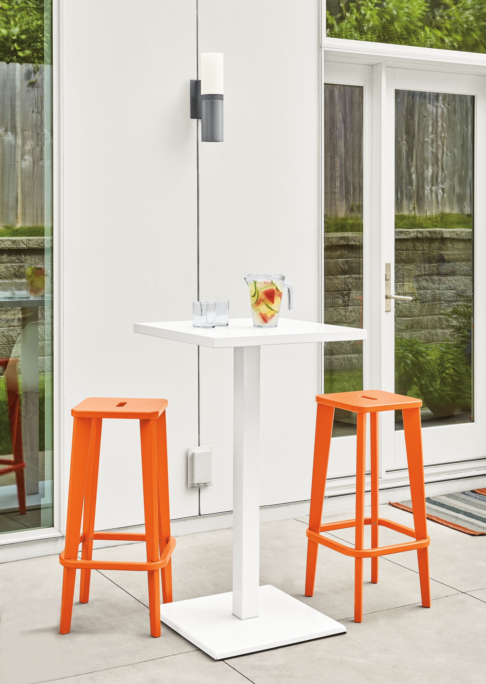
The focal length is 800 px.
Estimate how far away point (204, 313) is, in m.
2.38
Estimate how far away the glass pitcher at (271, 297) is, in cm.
236.5
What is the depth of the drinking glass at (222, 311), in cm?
239.3
